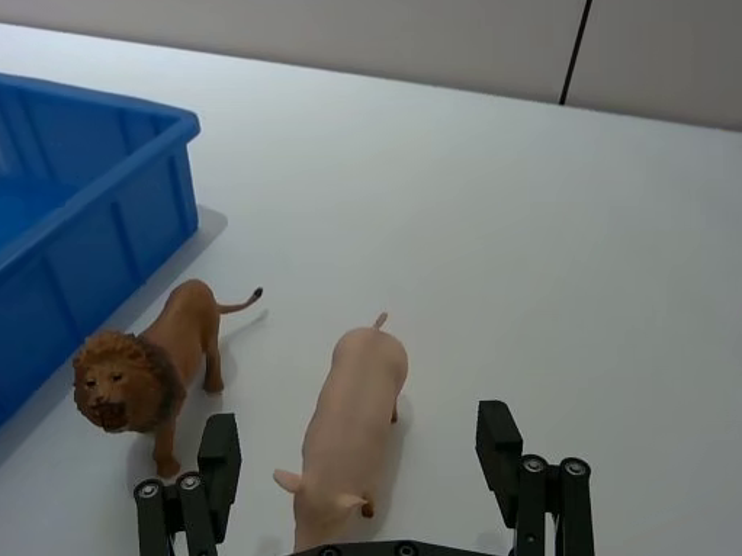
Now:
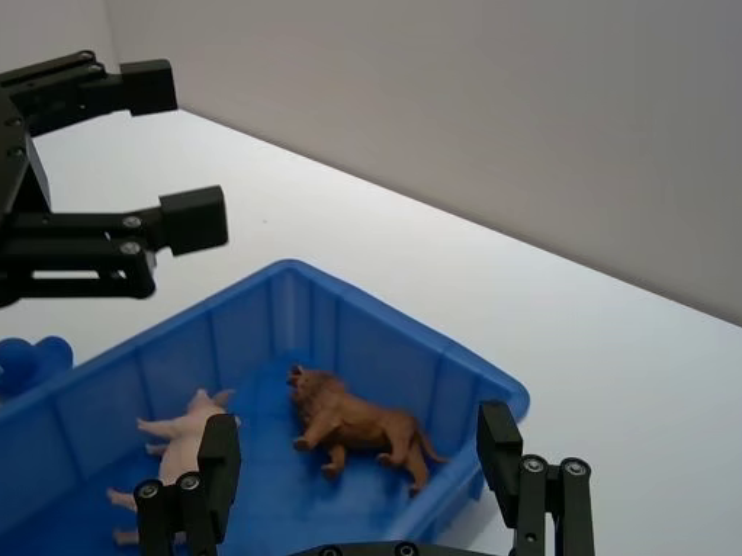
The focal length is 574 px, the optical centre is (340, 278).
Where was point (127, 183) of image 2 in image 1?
out of view
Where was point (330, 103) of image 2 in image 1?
out of view
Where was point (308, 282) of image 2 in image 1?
out of view
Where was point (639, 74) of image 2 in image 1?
out of view
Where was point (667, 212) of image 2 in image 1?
out of view
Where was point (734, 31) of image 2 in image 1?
out of view
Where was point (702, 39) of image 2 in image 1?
out of view
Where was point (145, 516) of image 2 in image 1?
on the gripper
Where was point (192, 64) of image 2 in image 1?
out of view
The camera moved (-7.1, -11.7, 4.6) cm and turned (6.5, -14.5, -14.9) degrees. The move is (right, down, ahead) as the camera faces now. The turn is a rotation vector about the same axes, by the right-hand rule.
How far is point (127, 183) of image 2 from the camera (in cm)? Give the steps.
In image 1: out of view, so can't triangulate
Estimated depth: about 59.9 cm
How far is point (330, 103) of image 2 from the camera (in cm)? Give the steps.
In image 1: out of view, so can't triangulate
Estimated depth: about 61.7 cm
